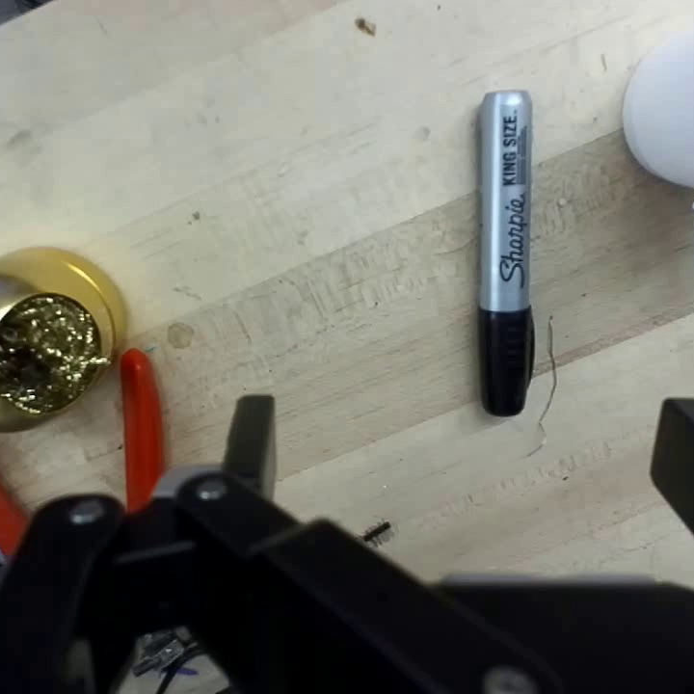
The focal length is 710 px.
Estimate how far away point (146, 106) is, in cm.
29.5
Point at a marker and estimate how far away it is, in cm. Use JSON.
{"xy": [504, 314], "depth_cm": 30.6}
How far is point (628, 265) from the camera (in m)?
0.323
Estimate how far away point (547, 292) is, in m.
0.325
